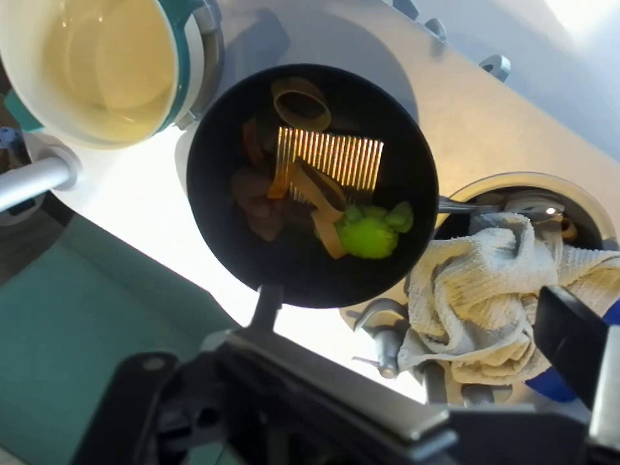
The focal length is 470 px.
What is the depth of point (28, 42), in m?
0.326
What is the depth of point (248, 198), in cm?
35.4
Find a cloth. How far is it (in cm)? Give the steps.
Pixel: (479, 275)
Edges: (495, 384), (530, 223)
Size in pixels = sqrt((530 - 495)^2 + (384 - 223)^2) = 165 px
Actual size ≈ 13.8 cm
Distance = focal length * actual size / size in pixels = 470 * 13.8 / 165 = 39.3 cm
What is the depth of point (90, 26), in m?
0.352
